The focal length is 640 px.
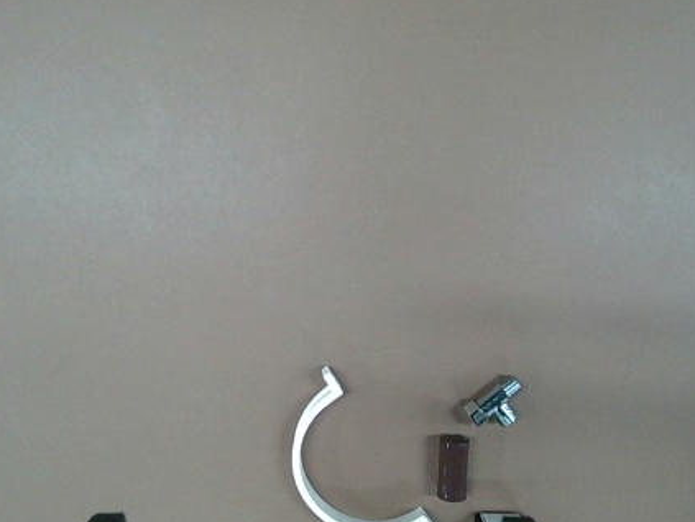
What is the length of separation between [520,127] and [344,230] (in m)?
0.195

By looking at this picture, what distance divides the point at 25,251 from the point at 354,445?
1.211 feet

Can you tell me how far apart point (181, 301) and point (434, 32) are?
1.147 ft

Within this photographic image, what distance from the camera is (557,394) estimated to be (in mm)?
630

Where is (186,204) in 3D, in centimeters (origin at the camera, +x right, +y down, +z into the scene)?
(-15.3, -5.3, 61.2)

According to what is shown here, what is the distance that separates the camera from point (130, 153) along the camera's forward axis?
60.8 centimetres

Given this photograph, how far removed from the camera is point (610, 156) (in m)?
0.621

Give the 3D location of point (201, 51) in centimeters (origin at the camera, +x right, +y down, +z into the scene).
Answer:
(-13.5, -19.3, 60.6)

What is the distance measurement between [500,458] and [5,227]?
53.4cm

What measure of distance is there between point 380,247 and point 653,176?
27.5 cm

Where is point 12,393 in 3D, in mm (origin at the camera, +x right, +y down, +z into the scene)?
(-329, 130, 616)

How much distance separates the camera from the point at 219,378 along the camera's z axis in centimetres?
62.0

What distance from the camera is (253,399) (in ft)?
2.040

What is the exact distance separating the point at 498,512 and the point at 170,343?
374 mm

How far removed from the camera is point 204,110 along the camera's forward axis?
60.8 centimetres

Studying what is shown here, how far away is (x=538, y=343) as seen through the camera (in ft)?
2.058

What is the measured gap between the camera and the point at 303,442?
24.64 inches

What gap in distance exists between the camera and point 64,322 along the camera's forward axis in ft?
2.014
